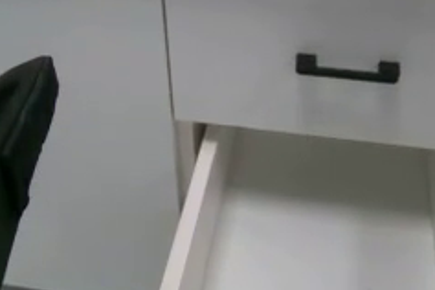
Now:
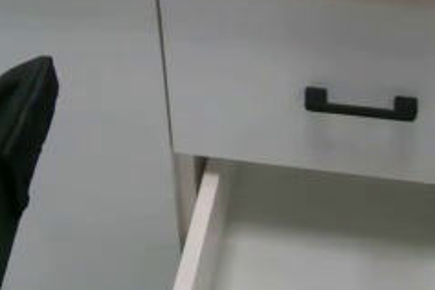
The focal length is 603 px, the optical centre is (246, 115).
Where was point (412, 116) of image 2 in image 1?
[394, 78]
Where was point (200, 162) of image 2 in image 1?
[200, 129]
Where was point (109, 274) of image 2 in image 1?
[111, 242]
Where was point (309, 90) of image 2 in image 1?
[300, 56]
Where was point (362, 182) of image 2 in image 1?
[352, 156]
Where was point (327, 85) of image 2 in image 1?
[317, 50]
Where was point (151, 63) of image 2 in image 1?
[154, 31]
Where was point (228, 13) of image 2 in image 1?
out of view
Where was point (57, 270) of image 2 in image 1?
[62, 240]
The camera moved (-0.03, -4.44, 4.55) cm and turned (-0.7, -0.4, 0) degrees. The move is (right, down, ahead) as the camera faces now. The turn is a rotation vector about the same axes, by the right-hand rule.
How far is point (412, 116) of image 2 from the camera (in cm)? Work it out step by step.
Match in image 1: (394, 78)
Lens distortion: small
With the camera's turn undone = (394, 78) rotated by (0.7, 0.4, 0) degrees = (399, 71)
Shift in y = 71 - 116 = -45 px
Pixels from centre = 71 - 115 = -44 px
Depth = (focal length × move down - pixels from centre × move ahead) / shift = (603 × (-4.44) - (-44) × 4.55) / (-45) = (-2677.32 - (-200.2)) / (-45) = -2477.12 / (-45) = 55.0 cm
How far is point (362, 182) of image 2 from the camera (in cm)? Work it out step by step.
Match in image 1: (352, 156)
Lens distortion: small
With the camera's turn undone = (352, 156) rotated by (0.7, 0.4, 0) degrees = (356, 149)
Shift in y = 149 - 182 = -33 px
Pixels from centre = 149 - 115 = 34 px
Depth = (focal length × move down - pixels from centre × move ahead) / shift = (603 × (-4.44) - 34 × 4.55) / (-33) = (-2677.32 - 154.7) / (-33) = -2832.02 / (-33) = 85.8 cm
